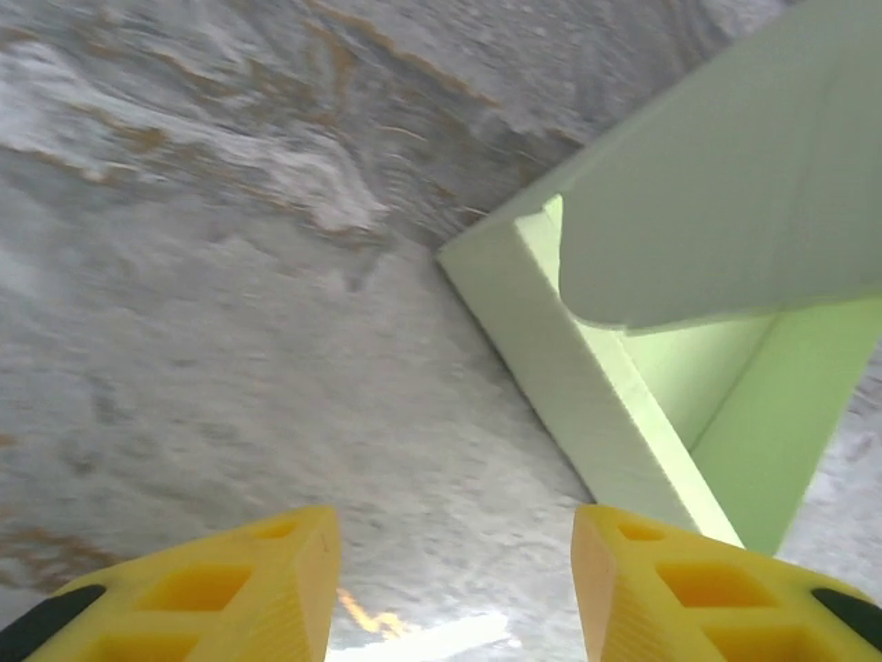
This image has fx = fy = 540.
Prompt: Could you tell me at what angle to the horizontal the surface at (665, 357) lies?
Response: 6 deg

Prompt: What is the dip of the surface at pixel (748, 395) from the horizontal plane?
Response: 76 deg

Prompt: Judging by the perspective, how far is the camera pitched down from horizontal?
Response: 60 deg

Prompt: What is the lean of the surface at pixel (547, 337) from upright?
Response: 9 deg

